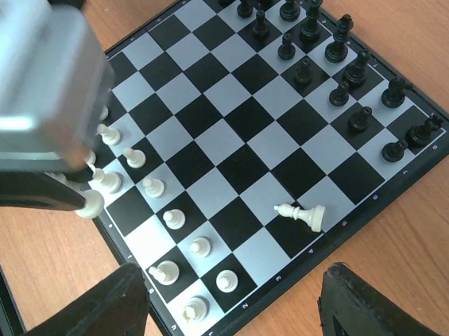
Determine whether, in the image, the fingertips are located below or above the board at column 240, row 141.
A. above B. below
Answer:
B. below
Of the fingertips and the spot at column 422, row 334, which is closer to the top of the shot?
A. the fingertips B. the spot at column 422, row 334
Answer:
A. the fingertips
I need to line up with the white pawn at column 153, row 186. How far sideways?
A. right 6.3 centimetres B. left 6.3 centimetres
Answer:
B. left 6.3 centimetres
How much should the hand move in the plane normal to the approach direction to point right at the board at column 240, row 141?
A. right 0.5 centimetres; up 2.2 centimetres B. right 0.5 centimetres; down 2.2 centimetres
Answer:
B. right 0.5 centimetres; down 2.2 centimetres
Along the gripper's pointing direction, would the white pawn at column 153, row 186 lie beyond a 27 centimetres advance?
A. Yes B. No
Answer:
B. No
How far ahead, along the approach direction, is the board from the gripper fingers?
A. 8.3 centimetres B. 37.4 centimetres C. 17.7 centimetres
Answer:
C. 17.7 centimetres
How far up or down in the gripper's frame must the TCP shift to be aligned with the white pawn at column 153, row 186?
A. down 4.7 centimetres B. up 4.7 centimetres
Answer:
A. down 4.7 centimetres
